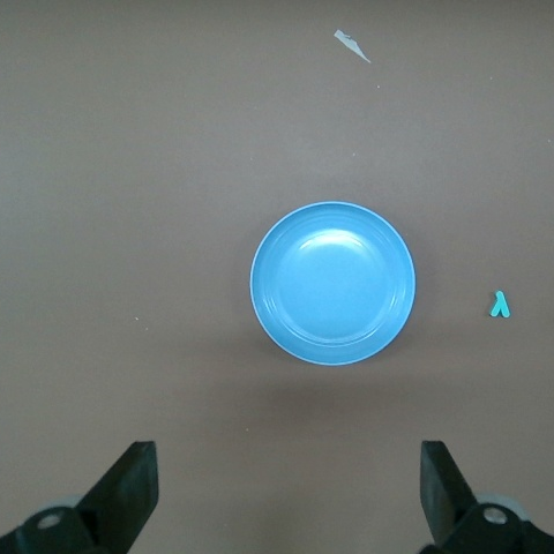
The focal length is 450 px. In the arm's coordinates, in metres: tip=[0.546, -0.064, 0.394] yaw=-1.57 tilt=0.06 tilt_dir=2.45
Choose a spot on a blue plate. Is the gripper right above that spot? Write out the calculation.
Blue plate: pixel (331, 284)
Spot straight below the gripper: (322, 290)
Offset right in the picture ≈ 0.012 m
Offset up in the picture ≈ 0.007 m
Picture right, in the arm's axes = (cos(yaw), sin(yaw)) = (cos(-1.57), sin(-1.57)) = (0.001, -1.000)
Picture up, in the arm's axes = (-sin(yaw), cos(yaw)) = (1.000, 0.001)
Move = offset right · picture right + offset up · picture up = 0.012 · (0.001, -1.000) + 0.007 · (1.000, 0.001) = (0.007, -0.012) m
New position = tip + move = (0.546, -0.064) + (0.007, -0.012) = (0.553, -0.076) m
Length of the move = √(0.007² + (-0.012)²) = 0.014 m
Lined up (within 0.02 m)? 0.014 < 0.02, so yes
